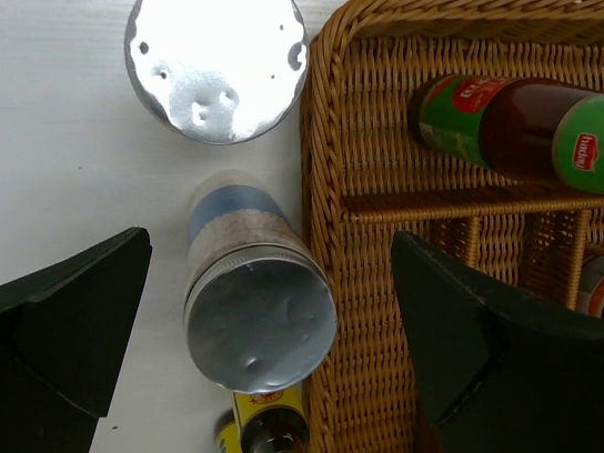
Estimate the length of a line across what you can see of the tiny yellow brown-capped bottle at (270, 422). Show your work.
True span ~ 3.6 cm
Opposite edges: (237, 426), (305, 418)
Apparent span = sqrt((305 - 237)**2 + (426 - 418)**2) = 68 px
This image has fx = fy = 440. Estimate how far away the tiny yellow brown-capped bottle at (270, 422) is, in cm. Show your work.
Depth = focal length * true span / apparent span = 440 * 3.6 / 68 = 23.3 cm
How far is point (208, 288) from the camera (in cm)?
15.4
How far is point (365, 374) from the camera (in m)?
0.346
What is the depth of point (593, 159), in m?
0.169
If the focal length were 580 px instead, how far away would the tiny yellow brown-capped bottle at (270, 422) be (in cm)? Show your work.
Depth = focal length * true span / apparent span = 580 * 3.6 / 68 = 30.7 cm
